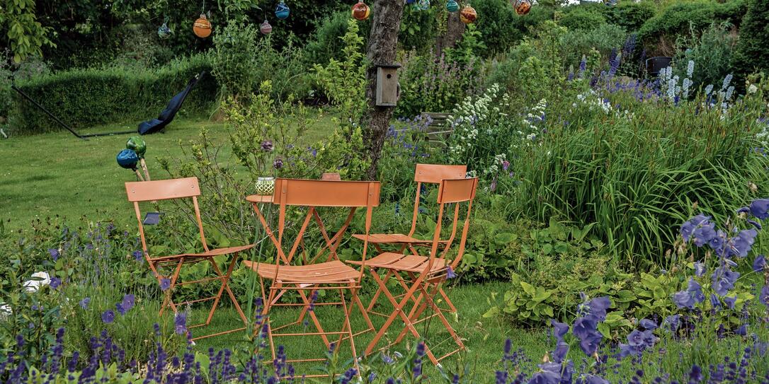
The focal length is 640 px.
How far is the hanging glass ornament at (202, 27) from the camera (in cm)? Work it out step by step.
Endpoints: (202, 13), (202, 38)
True span ~ 33.6 cm
Apparent span = 38 - 13 = 25 px
Depth = focal length * true span / apparent span = 640 * 33.6 / 25 = 860.2 cm
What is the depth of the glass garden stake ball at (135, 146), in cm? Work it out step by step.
Endpoints: (139, 136), (139, 158)
True span ~ 16.8 cm
Apparent span = 158 - 136 = 22 px
Depth = focal length * true span / apparent span = 640 * 16.8 / 22 = 488.7 cm
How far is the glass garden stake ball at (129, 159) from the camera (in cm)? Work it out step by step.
Endpoints: (115, 159), (139, 159)
True span ~ 17.4 cm
Apparent span = 139 - 115 = 24 px
Depth = focal length * true span / apparent span = 640 * 17.4 / 24 = 464.0 cm
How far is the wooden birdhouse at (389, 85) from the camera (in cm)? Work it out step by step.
Endpoints: (389, 64), (387, 106)
True span ~ 36.7 cm
Apparent span = sqrt((389 - 387)**2 + (106 - 64)**2) = 42 px
Depth = focal length * true span / apparent span = 640 * 36.7 / 42 = 559.2 cm
